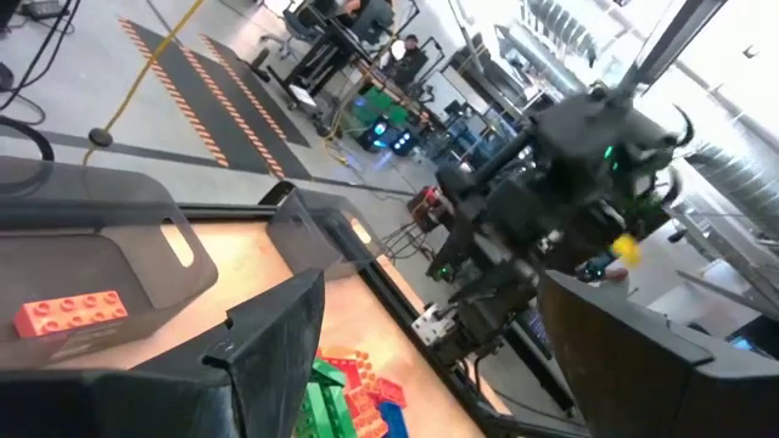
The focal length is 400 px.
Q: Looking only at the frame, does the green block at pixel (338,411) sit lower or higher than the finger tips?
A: lower
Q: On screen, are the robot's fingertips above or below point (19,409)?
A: above
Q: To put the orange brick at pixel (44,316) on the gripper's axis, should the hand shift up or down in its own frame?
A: down
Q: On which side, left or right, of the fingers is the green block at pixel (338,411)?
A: left
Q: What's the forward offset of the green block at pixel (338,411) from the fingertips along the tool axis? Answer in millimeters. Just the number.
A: 236
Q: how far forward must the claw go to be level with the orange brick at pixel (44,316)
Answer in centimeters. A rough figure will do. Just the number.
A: 15
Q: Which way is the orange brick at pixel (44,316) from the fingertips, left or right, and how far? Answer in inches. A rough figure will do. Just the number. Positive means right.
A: -11
